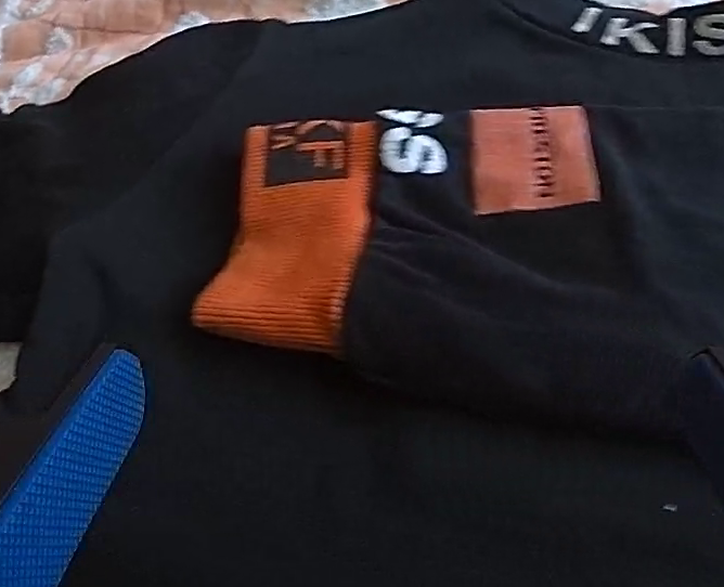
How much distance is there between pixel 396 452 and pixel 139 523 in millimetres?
74

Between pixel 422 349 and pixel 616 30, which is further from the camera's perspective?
pixel 616 30

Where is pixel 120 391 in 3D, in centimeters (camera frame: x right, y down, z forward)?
(-4.1, 1.8, 10.9)

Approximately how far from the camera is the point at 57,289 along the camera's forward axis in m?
0.21

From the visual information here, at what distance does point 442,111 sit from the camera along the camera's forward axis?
0.805 feet

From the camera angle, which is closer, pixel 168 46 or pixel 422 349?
pixel 422 349

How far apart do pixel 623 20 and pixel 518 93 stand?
6.8 centimetres

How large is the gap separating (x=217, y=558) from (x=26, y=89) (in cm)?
29.1

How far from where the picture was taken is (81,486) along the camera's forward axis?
0.09 metres

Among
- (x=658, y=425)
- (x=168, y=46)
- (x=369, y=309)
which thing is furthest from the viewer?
(x=168, y=46)

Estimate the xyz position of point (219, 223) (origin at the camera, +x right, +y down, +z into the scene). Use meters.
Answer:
(-0.051, -0.024, 0.235)

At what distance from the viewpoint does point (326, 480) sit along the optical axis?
0.18m

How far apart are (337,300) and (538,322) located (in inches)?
2.24

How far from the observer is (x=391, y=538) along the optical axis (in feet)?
0.54

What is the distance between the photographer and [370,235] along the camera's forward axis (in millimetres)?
210

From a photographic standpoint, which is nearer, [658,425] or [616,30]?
[658,425]

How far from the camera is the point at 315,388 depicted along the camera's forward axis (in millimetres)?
195

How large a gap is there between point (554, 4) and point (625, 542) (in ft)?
0.74

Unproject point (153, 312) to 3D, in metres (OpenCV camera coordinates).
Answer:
(-0.068, 0.008, 0.211)

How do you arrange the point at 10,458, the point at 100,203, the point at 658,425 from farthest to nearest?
the point at 100,203
the point at 658,425
the point at 10,458

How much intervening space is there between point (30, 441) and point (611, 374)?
139 millimetres

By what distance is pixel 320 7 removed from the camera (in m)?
0.32

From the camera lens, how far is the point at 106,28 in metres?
0.34
